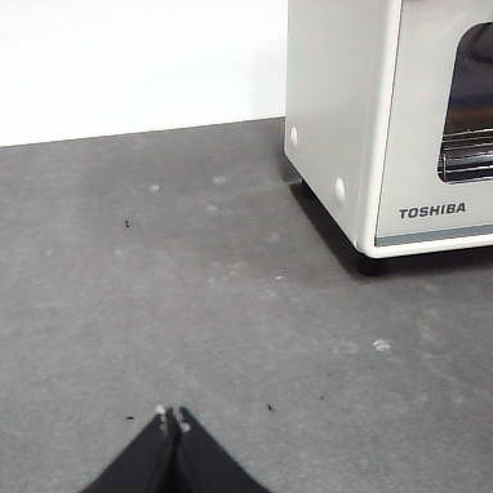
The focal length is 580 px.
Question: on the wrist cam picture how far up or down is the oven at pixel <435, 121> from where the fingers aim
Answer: Up 5.4 cm.

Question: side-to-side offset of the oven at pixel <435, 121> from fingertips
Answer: Right 14.6 cm.

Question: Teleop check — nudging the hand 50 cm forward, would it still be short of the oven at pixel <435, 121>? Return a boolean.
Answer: False

